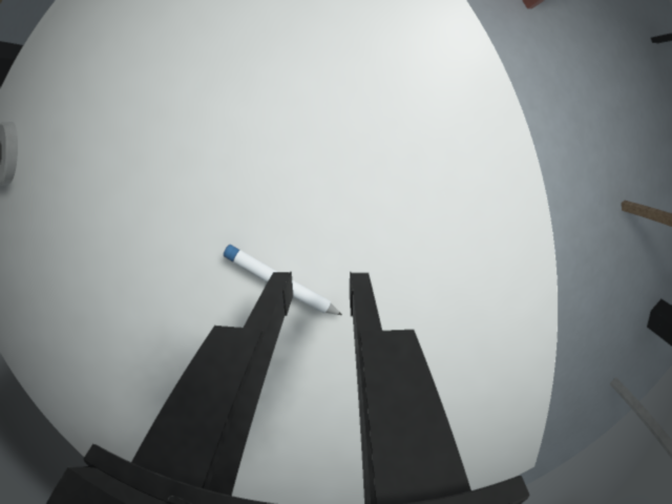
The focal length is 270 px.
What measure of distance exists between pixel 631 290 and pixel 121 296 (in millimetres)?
2613

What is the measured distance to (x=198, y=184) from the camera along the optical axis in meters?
0.173

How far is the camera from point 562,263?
1.070 m

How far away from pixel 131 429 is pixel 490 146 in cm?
59.8

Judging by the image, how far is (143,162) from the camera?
167 millimetres

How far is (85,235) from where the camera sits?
18.6 centimetres

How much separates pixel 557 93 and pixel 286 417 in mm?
1542

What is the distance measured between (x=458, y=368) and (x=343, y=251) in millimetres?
159

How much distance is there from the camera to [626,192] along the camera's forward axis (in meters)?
0.926

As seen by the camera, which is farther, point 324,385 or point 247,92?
point 324,385

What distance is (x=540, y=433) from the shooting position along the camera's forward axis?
10.87 inches

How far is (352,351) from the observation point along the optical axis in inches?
8.40

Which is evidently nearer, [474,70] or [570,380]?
[474,70]

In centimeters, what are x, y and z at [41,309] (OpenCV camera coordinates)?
(-43.8, 8.5, 22.1)

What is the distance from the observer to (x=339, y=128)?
0.161 meters

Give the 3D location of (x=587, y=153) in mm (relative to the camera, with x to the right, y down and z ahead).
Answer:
(1288, -503, 888)

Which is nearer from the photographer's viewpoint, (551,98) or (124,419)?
(124,419)
